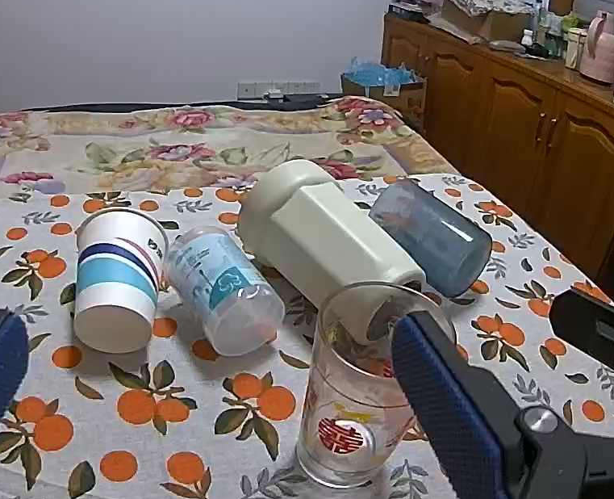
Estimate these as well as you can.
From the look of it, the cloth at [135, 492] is 0.233 m from the camera.
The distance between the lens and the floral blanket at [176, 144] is 1.239 m.
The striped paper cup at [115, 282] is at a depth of 0.294 m.
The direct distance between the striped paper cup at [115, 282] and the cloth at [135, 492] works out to 0.131 m.
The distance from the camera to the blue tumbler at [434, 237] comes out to 0.401 m.
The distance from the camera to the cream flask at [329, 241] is 0.342 m.
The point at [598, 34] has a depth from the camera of 1.396 m.
